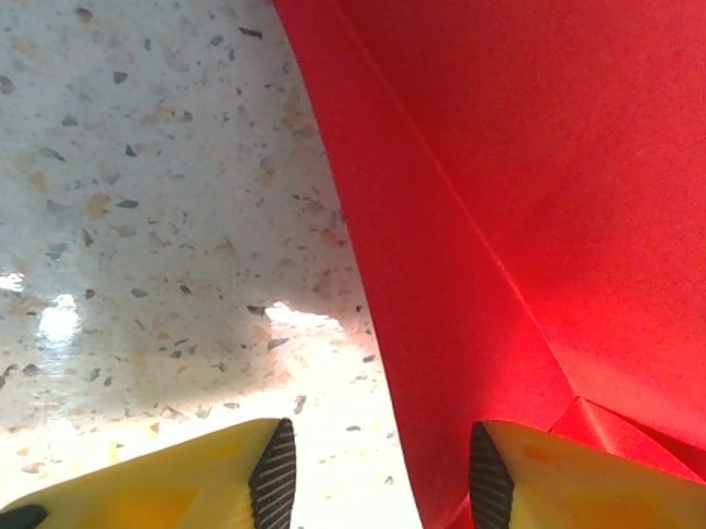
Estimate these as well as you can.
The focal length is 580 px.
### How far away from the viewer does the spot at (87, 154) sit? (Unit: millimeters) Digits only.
82

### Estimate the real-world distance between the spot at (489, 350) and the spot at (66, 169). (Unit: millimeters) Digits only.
74

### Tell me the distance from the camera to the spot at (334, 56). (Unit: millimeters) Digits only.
82

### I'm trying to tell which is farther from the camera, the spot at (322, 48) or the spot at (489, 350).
spot at (489, 350)

